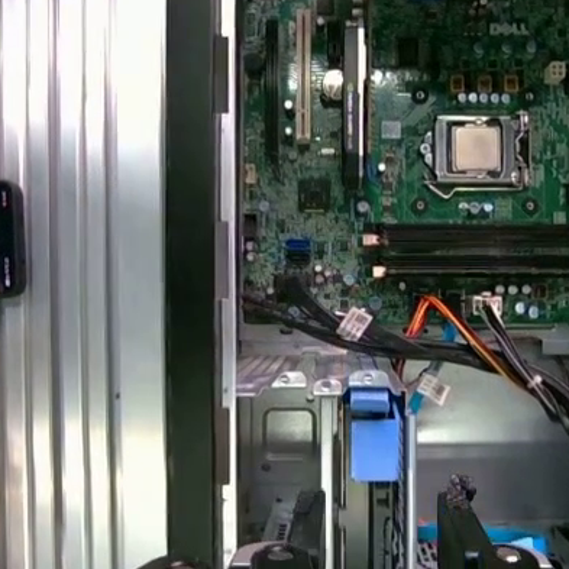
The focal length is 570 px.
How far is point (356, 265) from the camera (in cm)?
38.4
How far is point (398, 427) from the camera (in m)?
0.249
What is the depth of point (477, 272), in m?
0.379
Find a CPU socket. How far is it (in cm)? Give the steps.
Location: (479, 151)
Edge pixels: (432, 151), (527, 151)
Size in pixels = 527 - 432 = 95 px
Actual size ~ 6.6 cm
Distance from the camera = focal length * actual size / size in pixels = 570 * 6.6 / 95 = 39.6 cm
